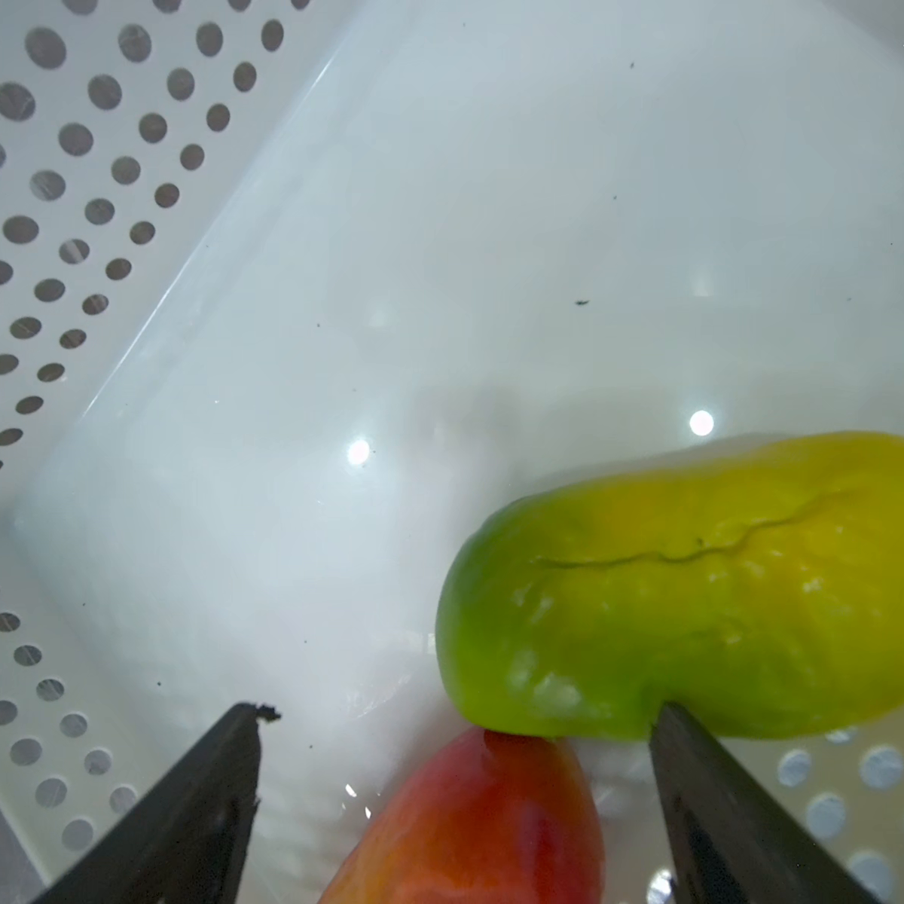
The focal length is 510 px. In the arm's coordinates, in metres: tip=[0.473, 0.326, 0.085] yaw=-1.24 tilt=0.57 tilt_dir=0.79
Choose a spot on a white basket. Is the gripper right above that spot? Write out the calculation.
White basket: at (520, 230)
Where the gripper would land: (484, 686)
Error right in the picture ≈ 0.001 m
Error up in the picture ≈ 0.117 m
Picture right, in the arm's axes = (cos(yaw), sin(yaw)) = (cos(-1.24), sin(-1.24)) = (0.325, -0.946)
Picture up, in the arm's axes = (-sin(yaw), cos(yaw)) = (0.946, 0.325)
Move = error right * picture right + error up * picture up = 0.001 * (0.325, -0.946) + 0.117 * (0.946, 0.325) = (0.111, 0.037) m
Goal = tip + move = (0.473, 0.326) + (0.111, 0.037) = (0.584, 0.363) m
Length of the move = sqrt(0.111^2 + 0.037^2) = 0.117 m
Lined up (within 0.02 m)? 0.117 >= 0.02, so no
